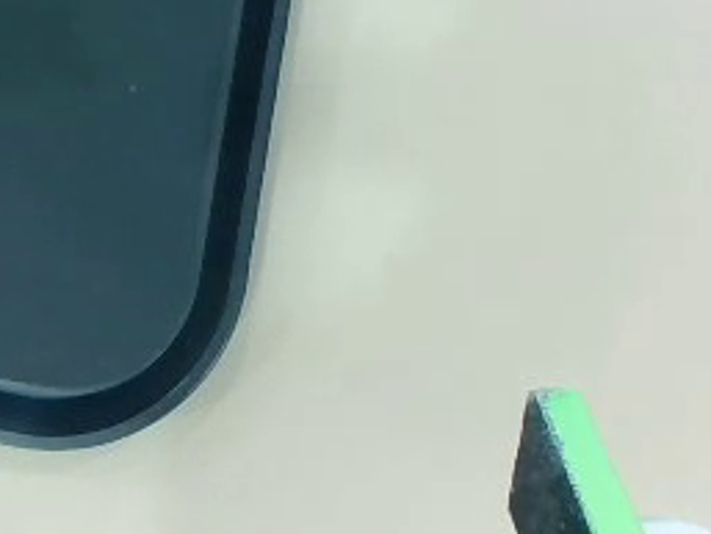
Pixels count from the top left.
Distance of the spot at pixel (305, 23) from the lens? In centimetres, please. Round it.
31 centimetres.
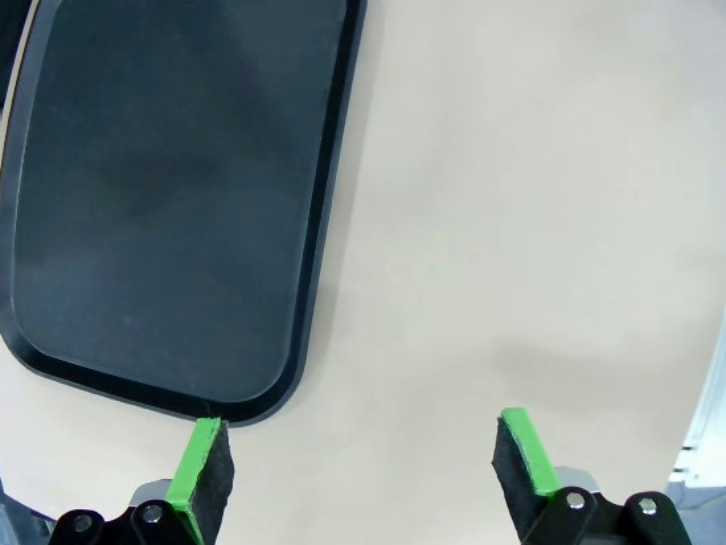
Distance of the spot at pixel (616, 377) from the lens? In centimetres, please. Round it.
31 centimetres.
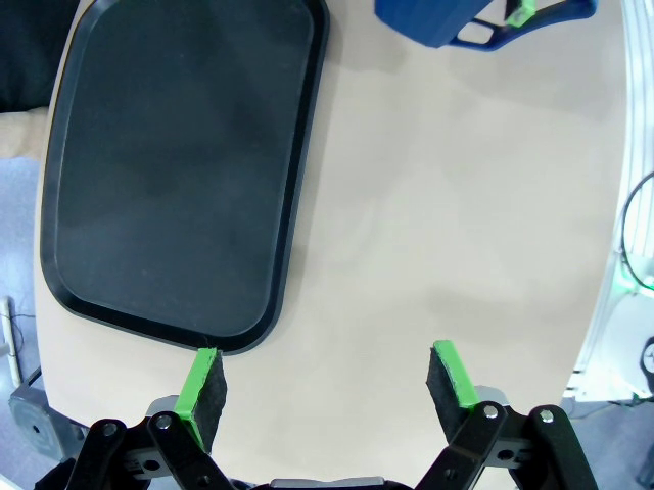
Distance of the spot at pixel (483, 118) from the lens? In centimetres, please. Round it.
28 centimetres.
